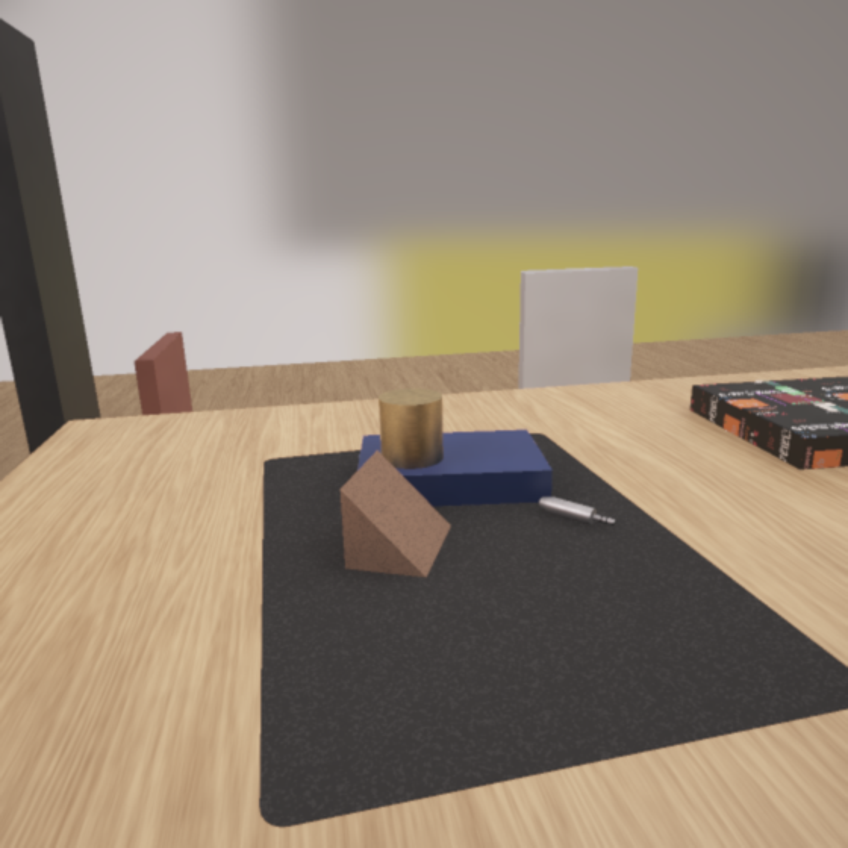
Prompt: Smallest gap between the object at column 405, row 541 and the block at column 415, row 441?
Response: 16mm

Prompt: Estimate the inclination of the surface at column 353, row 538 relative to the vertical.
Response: 0 degrees

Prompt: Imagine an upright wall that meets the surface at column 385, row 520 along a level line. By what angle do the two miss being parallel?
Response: 44 degrees

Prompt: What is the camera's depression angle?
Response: 17 degrees

